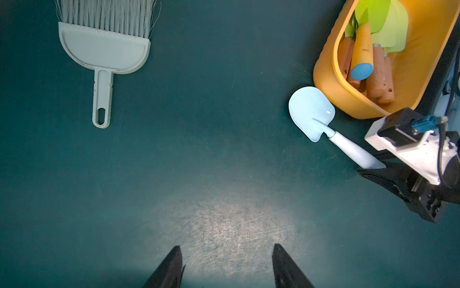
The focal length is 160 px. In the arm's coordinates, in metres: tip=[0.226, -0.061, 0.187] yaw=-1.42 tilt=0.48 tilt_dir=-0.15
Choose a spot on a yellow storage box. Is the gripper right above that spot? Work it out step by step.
Yellow storage box: pixel (328, 80)
Where the gripper would land: (211, 182)
Offset right in the image: about 0.181 m
Offset up in the image: about 0.154 m
Image right, in the arm's axes = (cos(yaw), sin(yaw)) = (cos(-1.42), sin(-1.42)) = (0.150, -0.989)
Image up, in the arm's axes = (-sin(yaw), cos(yaw)) = (0.989, 0.150)
Move = offset right * image right + offset up * image up = 0.181 * (0.150, -0.989) + 0.154 * (0.989, 0.150) = (0.179, -0.156) m
Goal = tip + move = (0.226, -0.061) + (0.179, -0.156) = (0.405, -0.217) m
Distance to move = sqrt(0.179^2 + (-0.156)^2) = 0.237 m
Lined up (within 0.02 m)? 0.237 >= 0.02, so no
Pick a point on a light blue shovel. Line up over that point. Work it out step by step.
Light blue shovel: pixel (309, 112)
Where the gripper would land: (211, 182)
Offset right in the image: about 0.171 m
Offset up in the image: about 0.113 m
Image right, in the arm's axes = (cos(yaw), sin(yaw)) = (cos(-1.42), sin(-1.42)) = (0.150, -0.989)
Image up, in the arm's axes = (-sin(yaw), cos(yaw)) = (0.989, 0.150)
Move = offset right * image right + offset up * image up = 0.171 * (0.150, -0.989) + 0.113 * (0.989, 0.150) = (0.137, -0.152) m
Goal = tip + move = (0.226, -0.061) + (0.137, -0.152) = (0.363, -0.213) m
Distance to move = sqrt(0.137^2 + (-0.152)^2) = 0.205 m
Lined up already (within 0.02 m)? 0.205 >= 0.02, so no
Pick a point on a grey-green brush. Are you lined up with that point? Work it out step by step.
Grey-green brush: pixel (104, 50)
Where the gripper would land: (211, 182)
Offset right in the image: about -0.154 m
Offset up in the image: about 0.188 m
Image right, in the arm's axes = (cos(yaw), sin(yaw)) = (cos(-1.42), sin(-1.42)) = (0.150, -0.989)
Image up, in the arm's axes = (-sin(yaw), cos(yaw)) = (0.989, 0.150)
Move = offset right * image right + offset up * image up = -0.154 * (0.150, -0.989) + 0.188 * (0.989, 0.150) = (0.163, 0.181) m
Goal = tip + move = (0.226, -0.061) + (0.163, 0.181) = (0.389, 0.120) m
Distance to move = sqrt(0.163^2 + 0.181^2) = 0.244 m
Lined up (within 0.02 m)? 0.244 >= 0.02, so no
